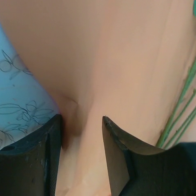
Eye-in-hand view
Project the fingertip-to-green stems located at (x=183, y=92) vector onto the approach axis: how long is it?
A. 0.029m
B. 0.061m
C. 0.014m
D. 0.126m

D. 0.126m

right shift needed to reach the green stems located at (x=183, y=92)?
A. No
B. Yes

B. Yes

